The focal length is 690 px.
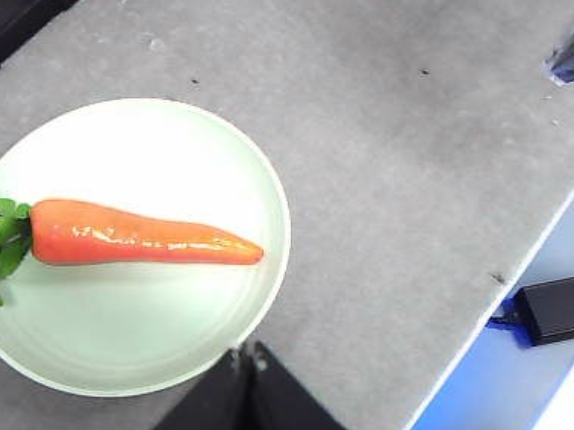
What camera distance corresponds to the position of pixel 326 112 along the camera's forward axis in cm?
48.9

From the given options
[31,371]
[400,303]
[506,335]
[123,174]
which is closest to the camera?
[31,371]

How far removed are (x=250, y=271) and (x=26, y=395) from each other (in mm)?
150

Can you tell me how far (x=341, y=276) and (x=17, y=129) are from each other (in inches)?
9.81

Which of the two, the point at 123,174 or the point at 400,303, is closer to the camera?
the point at 400,303

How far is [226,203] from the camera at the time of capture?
0.443 m

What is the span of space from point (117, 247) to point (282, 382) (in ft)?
1.036

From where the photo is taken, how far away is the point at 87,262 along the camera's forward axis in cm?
41.6

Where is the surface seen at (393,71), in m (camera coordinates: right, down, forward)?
(0.077, -0.104, 0.506)

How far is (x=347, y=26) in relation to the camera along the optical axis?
52.6 centimetres

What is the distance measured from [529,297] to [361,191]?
0.916 meters

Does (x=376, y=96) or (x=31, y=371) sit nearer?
(x=31, y=371)

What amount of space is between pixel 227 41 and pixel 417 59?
140 mm

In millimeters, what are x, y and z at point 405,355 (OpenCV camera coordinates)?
(69, 82, 408)

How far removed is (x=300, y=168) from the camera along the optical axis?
1.531 ft

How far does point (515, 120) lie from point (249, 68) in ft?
0.627

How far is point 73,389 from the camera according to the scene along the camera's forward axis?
370mm

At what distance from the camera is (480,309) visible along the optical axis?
42.1 centimetres

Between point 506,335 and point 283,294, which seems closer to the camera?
point 283,294

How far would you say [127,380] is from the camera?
0.384 m

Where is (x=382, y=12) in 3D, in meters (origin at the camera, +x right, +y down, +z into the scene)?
(0.072, -0.154, 0.533)

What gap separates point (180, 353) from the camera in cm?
39.7

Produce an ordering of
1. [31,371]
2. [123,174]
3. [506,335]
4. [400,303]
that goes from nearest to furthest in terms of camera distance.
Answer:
[31,371] < [400,303] < [123,174] < [506,335]
